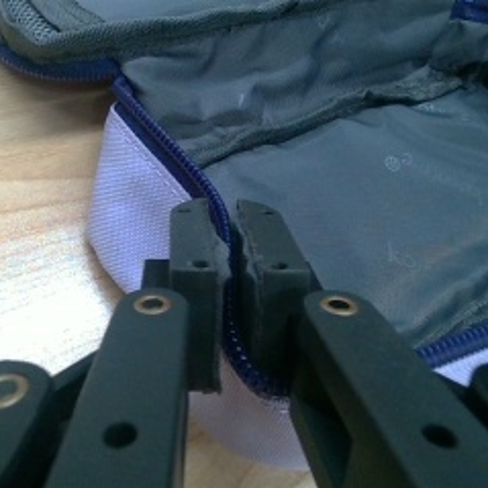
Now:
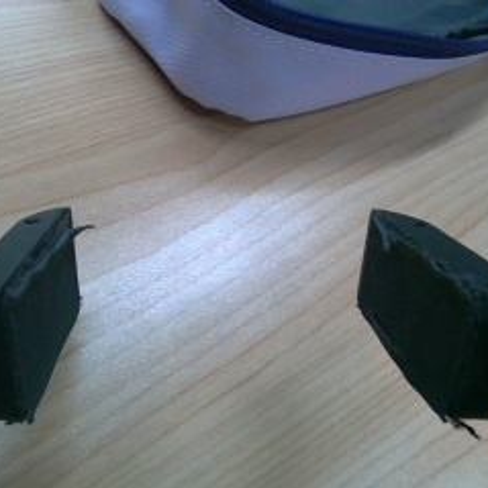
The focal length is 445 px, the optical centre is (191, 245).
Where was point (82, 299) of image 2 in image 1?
out of view
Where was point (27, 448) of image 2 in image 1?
out of view
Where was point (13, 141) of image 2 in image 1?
out of view
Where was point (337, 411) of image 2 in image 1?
out of view
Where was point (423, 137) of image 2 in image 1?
out of view
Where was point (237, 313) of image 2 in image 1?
out of view
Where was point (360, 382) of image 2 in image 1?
out of view
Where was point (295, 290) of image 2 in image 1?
out of view
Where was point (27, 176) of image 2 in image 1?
out of view
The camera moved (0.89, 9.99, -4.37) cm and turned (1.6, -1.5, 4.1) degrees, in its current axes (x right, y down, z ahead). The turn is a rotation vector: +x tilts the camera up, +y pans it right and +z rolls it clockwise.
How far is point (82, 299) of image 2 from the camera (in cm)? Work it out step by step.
In image 1: out of view, so can't triangulate
Estimated depth ≈ 11.9 cm
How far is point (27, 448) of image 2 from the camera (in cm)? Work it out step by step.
In image 1: out of view, so can't triangulate
Estimated depth ≈ 10.0 cm
